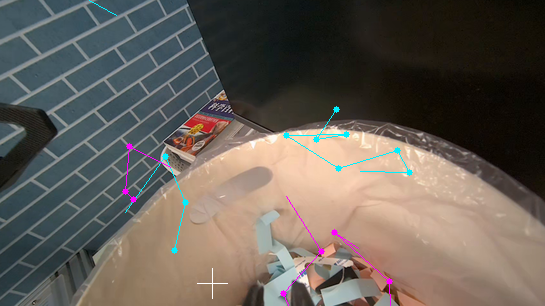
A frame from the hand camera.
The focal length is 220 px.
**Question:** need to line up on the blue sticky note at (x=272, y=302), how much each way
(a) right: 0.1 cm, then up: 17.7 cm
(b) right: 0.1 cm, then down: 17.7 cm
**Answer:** b

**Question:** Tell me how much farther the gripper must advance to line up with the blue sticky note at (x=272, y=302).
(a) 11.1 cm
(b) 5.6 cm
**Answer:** a

